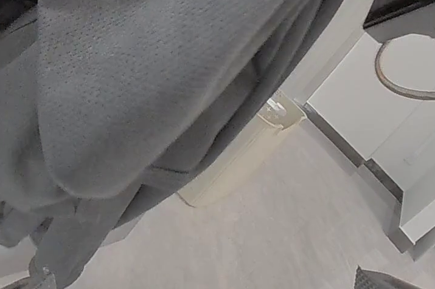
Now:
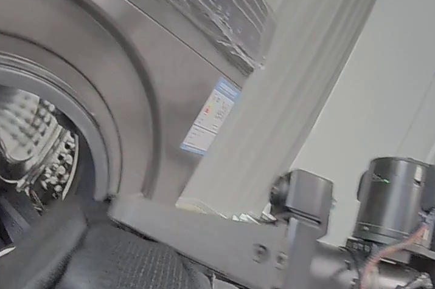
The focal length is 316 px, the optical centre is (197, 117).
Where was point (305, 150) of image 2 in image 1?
[361, 44]
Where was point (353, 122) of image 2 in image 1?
hidden
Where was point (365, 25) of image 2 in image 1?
out of view
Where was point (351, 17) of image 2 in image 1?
out of view
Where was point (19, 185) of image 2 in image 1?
hidden
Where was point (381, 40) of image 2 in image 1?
out of view
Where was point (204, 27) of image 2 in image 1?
out of view
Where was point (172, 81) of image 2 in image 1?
out of view
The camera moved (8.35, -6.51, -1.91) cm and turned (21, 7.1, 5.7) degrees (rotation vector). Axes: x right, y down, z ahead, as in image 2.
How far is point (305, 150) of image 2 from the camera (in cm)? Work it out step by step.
Same point in image 1: (361, 44)
Lens distortion: too large to triangulate
Depth ≈ 245.3 cm
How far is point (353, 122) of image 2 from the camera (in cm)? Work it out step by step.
Same point in image 1: hidden, so can't triangulate
Depth ≈ 234.3 cm
